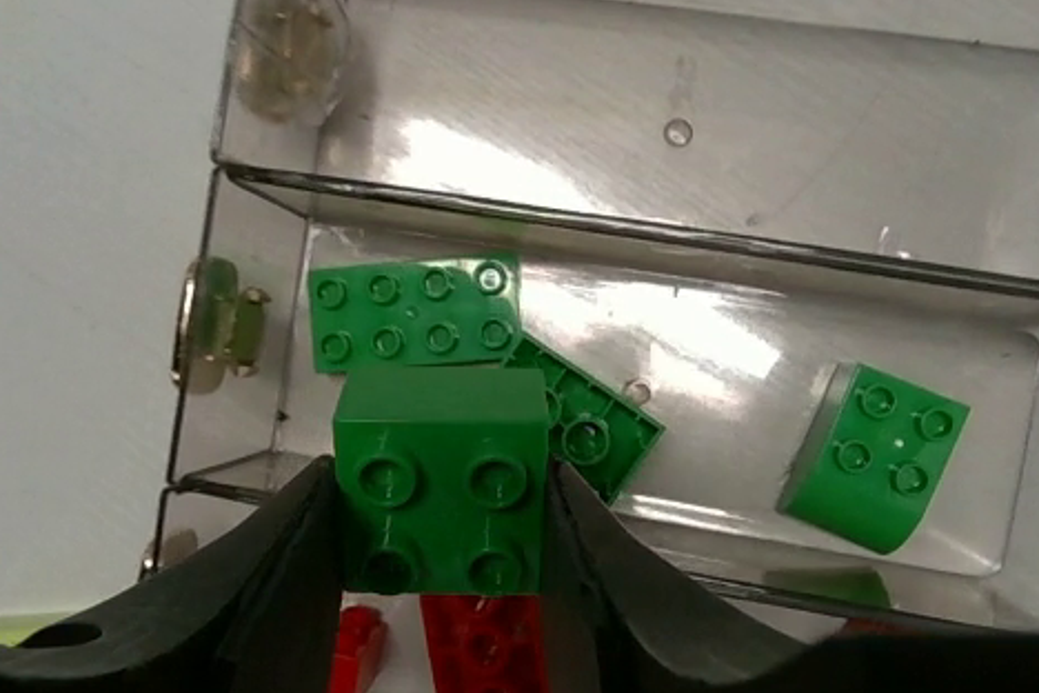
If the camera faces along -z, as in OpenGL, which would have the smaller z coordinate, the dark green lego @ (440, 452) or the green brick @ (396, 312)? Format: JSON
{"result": "the green brick"}
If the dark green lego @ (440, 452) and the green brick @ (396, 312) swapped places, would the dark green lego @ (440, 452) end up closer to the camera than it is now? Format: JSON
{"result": "no"}
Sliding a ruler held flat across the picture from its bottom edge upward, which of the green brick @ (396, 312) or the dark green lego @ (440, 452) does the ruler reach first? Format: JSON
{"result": "the dark green lego"}
